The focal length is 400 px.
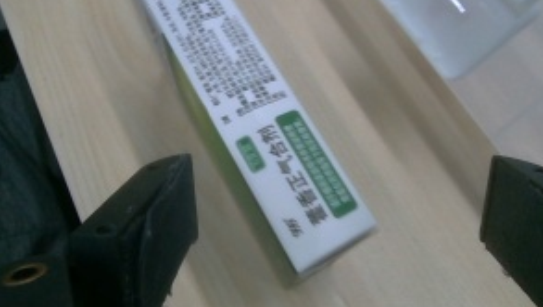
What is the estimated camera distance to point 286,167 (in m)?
0.117

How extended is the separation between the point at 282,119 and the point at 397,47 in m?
0.160

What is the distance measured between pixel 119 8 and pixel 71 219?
15.9cm

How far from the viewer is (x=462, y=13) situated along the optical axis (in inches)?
6.88

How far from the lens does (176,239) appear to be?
89mm

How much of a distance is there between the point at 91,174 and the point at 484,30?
200 millimetres

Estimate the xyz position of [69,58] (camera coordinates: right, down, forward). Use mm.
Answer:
(-115, -55, 238)

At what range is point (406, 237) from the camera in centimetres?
20.6

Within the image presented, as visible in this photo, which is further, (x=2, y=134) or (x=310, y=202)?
(x=2, y=134)

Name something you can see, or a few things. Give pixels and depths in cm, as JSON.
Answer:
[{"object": "latch", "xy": [467, 4], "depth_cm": 17.2}, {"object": "carton", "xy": [234, 84], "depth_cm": 12.5}]

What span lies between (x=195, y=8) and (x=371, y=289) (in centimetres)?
15.0

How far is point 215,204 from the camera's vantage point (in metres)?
0.209

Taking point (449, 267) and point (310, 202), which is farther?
point (449, 267)

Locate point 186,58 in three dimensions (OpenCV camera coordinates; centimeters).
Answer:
(-2.7, -3.0, 12.9)

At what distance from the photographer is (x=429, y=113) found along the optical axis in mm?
233

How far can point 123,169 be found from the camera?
214mm

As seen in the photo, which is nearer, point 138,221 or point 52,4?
point 138,221

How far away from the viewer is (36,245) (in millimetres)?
290
